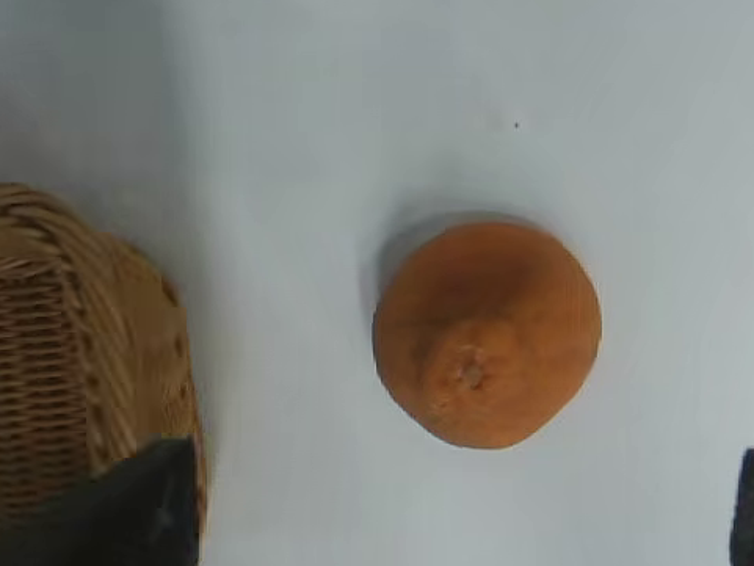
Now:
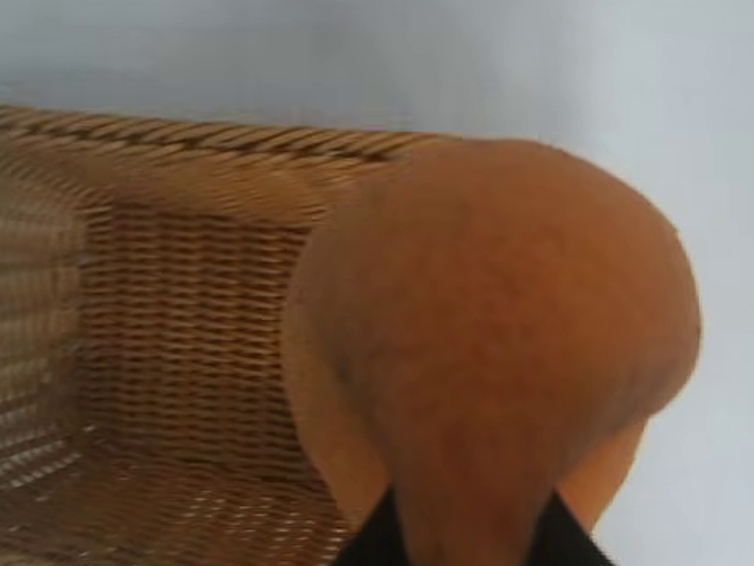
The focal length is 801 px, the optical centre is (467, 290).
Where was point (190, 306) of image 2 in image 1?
out of view
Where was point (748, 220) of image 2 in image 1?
[362, 188]
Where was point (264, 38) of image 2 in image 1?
out of view
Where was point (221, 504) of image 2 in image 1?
out of view
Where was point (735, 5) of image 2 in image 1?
out of view
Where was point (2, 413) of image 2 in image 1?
out of view
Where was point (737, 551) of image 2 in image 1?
[422, 495]
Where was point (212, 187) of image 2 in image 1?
out of view
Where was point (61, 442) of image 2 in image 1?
out of view
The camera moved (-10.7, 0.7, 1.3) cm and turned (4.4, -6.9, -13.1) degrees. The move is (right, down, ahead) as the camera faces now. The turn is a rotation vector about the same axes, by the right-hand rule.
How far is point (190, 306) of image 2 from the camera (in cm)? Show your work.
Match in image 1: out of view, so can't triangulate
Depth by eye ≈ 38.4 cm
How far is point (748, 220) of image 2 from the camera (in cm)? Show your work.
Match in image 1: (362, 188)
Lens distortion: small
With the camera's turn undone = (362, 188) rotated by (-4.4, 6.9, 13.1) degrees = (477, 240)
Disparity in x = 477 − 748 = -271 px
Pixels from centre = 477 − 467 = 10 px
Depth = (focal length × move right − pixels from centre × move ahead) / disparity = (801 × (-10.7) − 10 × 1.3) / (-271) = (-8570.7 − 13) / (-271) = -8583.7 / (-271) = 31.7 cm
